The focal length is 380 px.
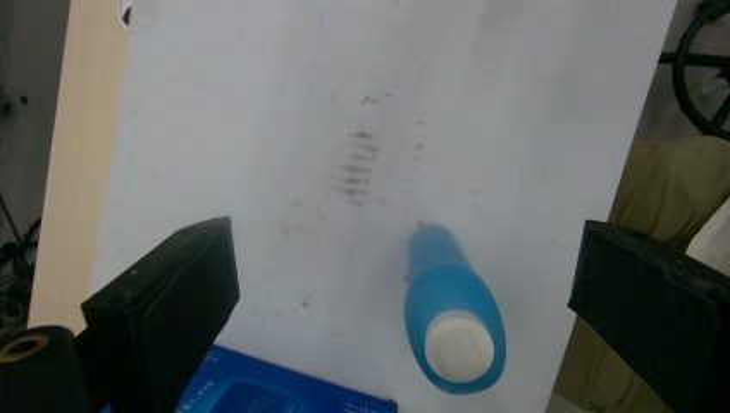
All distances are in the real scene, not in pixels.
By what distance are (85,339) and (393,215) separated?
31.4 centimetres

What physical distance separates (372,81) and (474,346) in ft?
0.869

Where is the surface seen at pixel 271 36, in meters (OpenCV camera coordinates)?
(-0.093, -0.167, 0.366)

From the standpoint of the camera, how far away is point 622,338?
77 millimetres

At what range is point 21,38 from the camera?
1141 mm

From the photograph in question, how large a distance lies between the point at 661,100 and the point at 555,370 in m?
0.828

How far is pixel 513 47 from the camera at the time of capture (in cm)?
33.9

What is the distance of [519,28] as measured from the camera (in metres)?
0.337

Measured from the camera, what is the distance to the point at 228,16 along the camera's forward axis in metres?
0.370

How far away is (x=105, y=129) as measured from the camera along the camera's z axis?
0.408 metres

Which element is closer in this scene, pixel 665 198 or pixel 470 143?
pixel 470 143

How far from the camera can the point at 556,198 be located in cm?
34.6

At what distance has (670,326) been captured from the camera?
0.215 feet

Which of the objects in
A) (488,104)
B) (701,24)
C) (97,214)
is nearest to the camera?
(488,104)

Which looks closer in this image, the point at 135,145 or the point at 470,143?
the point at 470,143

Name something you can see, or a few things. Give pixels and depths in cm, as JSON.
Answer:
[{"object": "blue box", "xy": [259, 391], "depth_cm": 34.7}, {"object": "blue bottle", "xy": [455, 312], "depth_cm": 18.6}]

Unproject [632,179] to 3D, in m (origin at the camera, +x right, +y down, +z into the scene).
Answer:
(0.317, -0.032, 0.440)

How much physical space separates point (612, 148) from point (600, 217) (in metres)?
0.063
